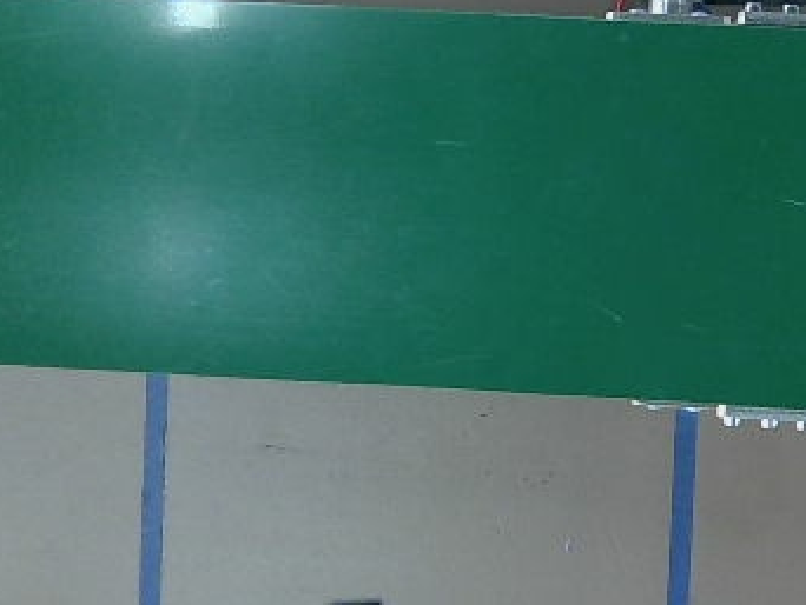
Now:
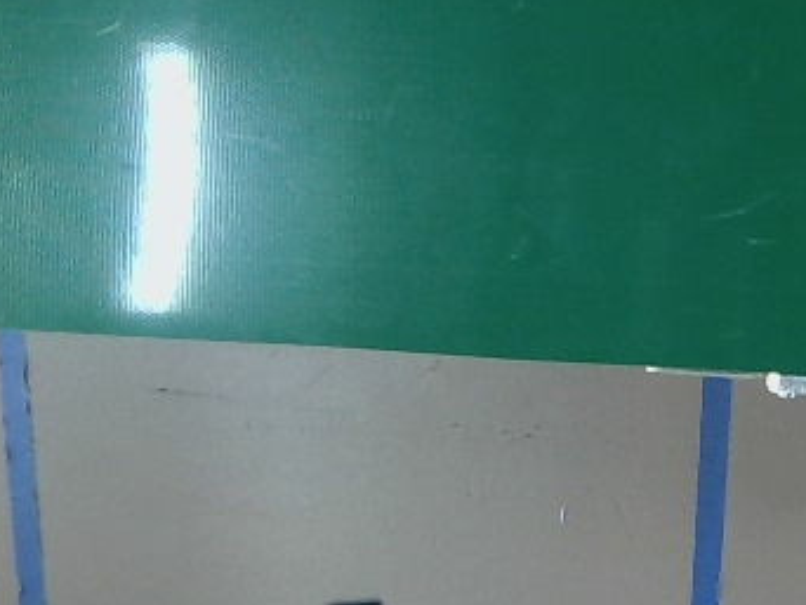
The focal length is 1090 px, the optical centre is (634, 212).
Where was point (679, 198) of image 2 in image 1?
[657, 283]
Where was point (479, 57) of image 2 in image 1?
[526, 189]
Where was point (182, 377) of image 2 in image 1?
[284, 436]
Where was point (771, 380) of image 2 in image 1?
[720, 410]
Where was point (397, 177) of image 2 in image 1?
[468, 268]
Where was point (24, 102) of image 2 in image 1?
[219, 217]
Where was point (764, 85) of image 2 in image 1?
[712, 208]
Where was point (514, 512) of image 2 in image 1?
[532, 543]
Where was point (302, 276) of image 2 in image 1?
[399, 336]
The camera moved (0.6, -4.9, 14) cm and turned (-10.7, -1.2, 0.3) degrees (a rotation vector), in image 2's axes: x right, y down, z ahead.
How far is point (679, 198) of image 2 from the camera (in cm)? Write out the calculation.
Match in image 1: (657, 283)
Lens distortion: small
With the camera's turn undone = (657, 283) rotated by (10.7, 1.2, -0.3) degrees = (680, 78)
Parallax in y = 78 - 198 = -120 px
Pixels from centre = 78 - 212 = -134 px
Depth = (focal length × move down - pixels from centre × move ahead) / parallax = (1090 × (-4.9) - (-134) × 14) / (-120) = (-5341 - (-1876)) / (-120) = -3465 / (-120) = 28.9 cm
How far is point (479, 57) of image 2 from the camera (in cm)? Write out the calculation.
Match in image 1: (526, 189)
Lens distortion: small
With the camera's turn undone = (526, 189) rotated by (10.7, 1.2, -0.3) degrees = (546, -17)
Parallax in y = -17 - 57 = -74 px
Pixels from centre = -17 - 212 = -229 px
Depth = (focal length × move down - pixels from centre × move ahead) / parallax = (1090 × (-4.9) - (-229) × 14) / (-74) = (-5341 - (-3206)) / (-74) = -2135 / (-74) = 28.9 cm
